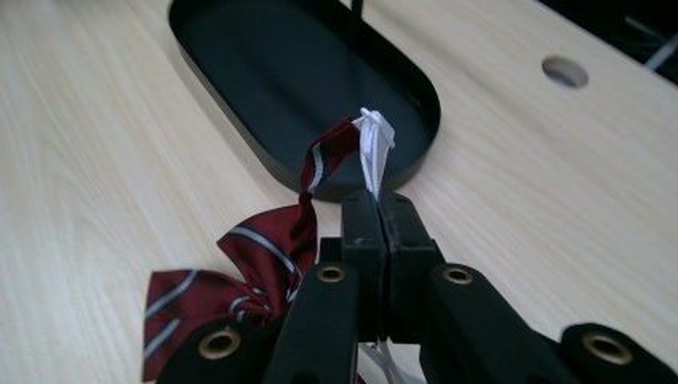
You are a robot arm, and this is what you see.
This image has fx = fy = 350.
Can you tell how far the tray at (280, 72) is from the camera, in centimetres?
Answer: 32.5 centimetres.
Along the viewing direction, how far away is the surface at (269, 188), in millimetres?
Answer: 265 millimetres.
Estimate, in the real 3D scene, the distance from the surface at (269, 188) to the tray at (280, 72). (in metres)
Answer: 0.124 metres.
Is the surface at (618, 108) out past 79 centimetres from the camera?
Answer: No.
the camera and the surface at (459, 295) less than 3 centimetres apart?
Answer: No.
